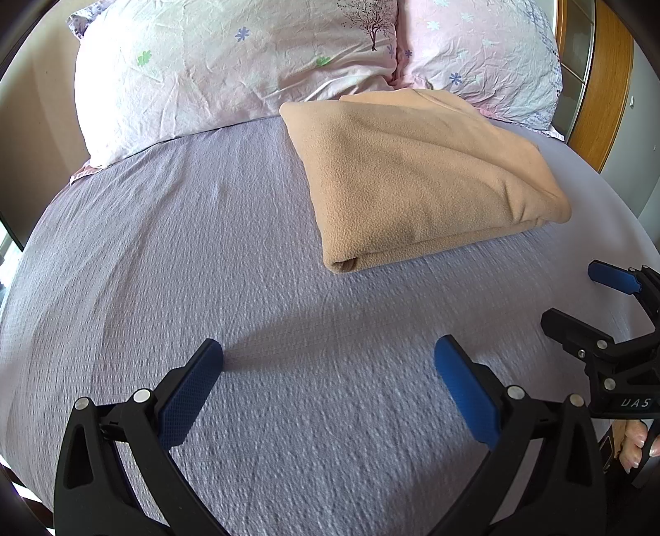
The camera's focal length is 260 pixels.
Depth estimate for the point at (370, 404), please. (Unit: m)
0.091
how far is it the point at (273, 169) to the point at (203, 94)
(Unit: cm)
17.2
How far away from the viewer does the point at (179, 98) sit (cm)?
21.6
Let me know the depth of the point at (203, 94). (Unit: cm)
22.6
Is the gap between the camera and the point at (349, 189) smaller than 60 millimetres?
No
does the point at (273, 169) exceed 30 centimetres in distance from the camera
No
